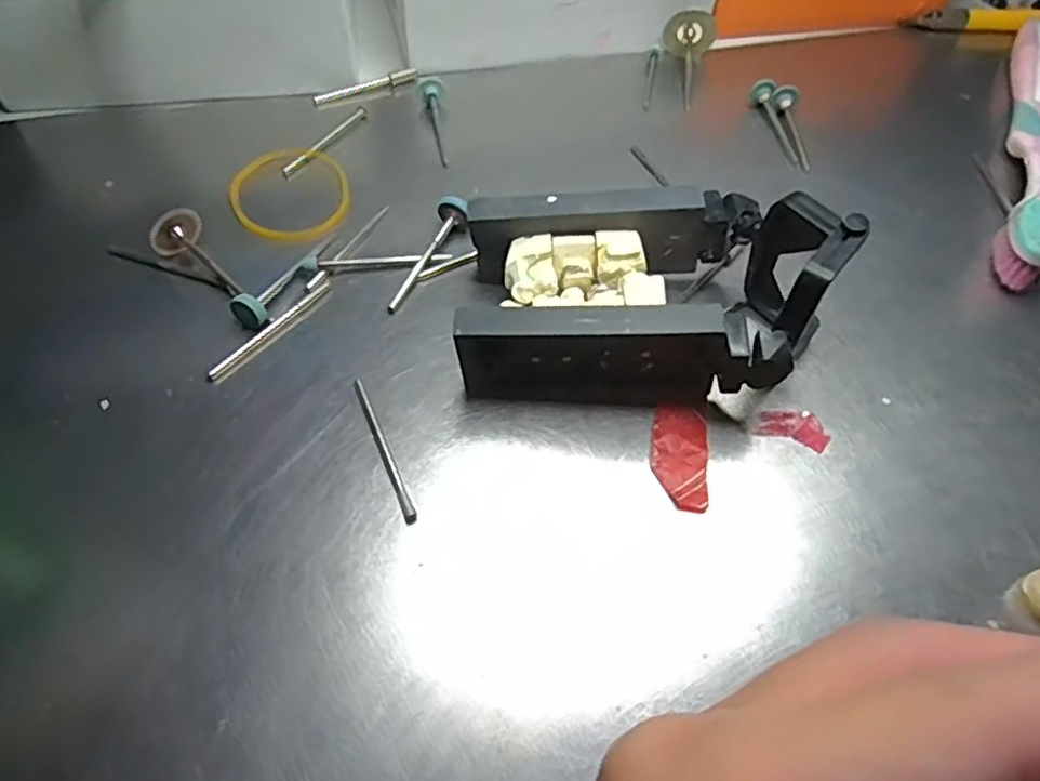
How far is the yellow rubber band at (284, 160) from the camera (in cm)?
23.0
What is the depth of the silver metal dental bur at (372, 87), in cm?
27.6
